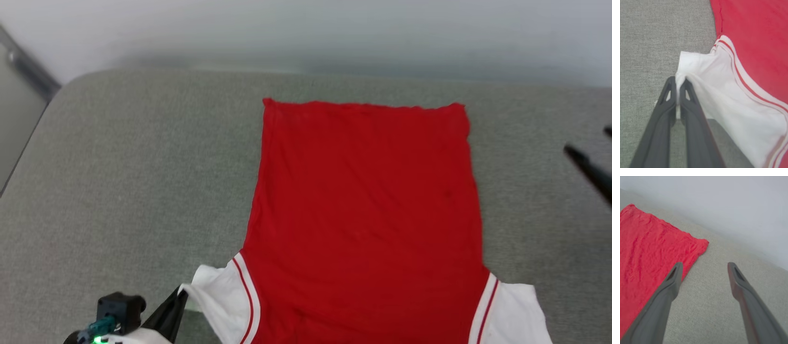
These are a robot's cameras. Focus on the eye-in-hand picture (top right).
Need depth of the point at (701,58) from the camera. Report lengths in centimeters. ~14.8 cm
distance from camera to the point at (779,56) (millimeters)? ~190 mm
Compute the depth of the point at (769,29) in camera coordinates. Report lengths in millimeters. ~205 mm
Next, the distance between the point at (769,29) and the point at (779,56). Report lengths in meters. ~0.043 m
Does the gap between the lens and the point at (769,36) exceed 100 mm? yes
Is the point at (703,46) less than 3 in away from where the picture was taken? no
